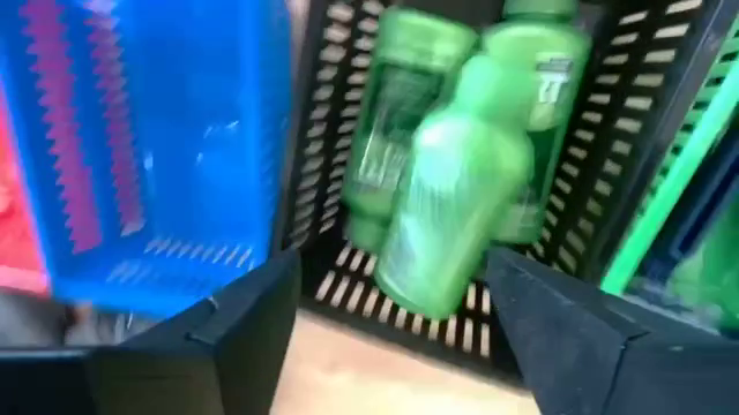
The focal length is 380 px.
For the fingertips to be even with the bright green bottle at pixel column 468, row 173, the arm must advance 2.3 centimetres.
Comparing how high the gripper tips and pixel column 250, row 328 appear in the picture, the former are higher.
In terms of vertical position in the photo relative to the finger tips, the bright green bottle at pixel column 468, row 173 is further up.
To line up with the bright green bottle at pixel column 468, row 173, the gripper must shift right.
